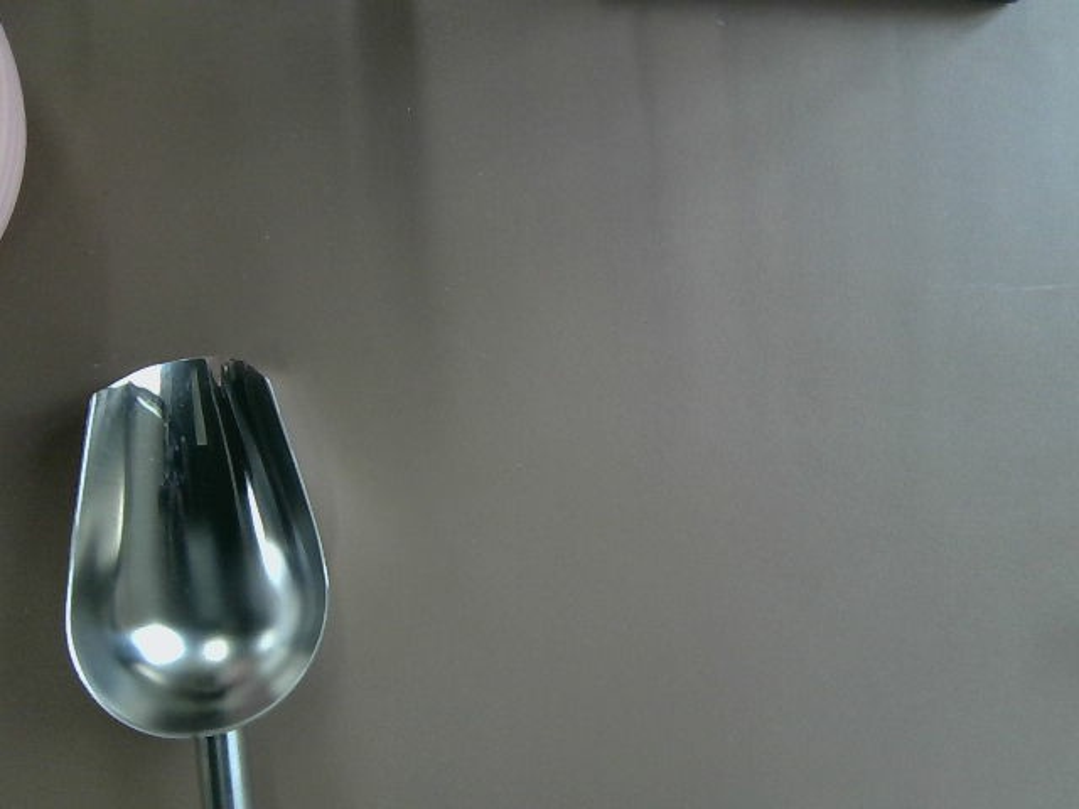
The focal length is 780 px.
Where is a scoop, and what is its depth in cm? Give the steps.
Position in the image: (196, 540)
Edges: (197, 359), (197, 739)
Span in the image = 739 - 359 = 380 px
Real span ~ 14.9 cm
Depth = focal length * real span / span in the image = 780 * 14.9 / 380 = 30.6 cm
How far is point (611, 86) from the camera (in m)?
0.354
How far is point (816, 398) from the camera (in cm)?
37.2
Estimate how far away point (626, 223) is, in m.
0.357
